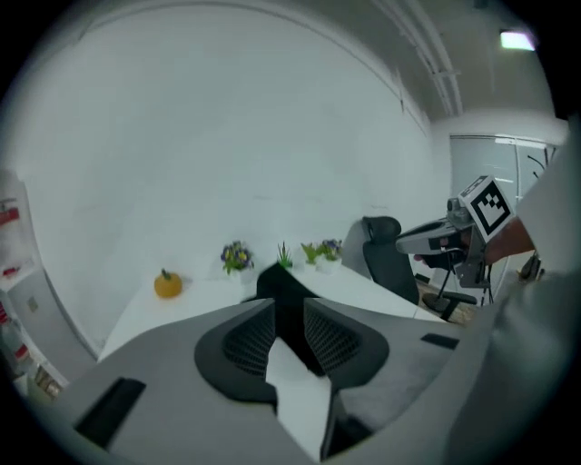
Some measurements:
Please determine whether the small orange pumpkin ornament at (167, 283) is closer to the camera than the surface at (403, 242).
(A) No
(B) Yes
A
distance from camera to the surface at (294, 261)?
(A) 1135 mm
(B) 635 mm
B
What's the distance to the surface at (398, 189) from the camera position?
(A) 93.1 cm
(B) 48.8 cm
A
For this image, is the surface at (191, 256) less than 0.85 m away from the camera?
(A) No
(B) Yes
B
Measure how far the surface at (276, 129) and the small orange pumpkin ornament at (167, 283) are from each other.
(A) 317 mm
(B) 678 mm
B
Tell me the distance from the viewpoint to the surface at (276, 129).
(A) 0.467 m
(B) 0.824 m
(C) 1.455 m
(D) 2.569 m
A
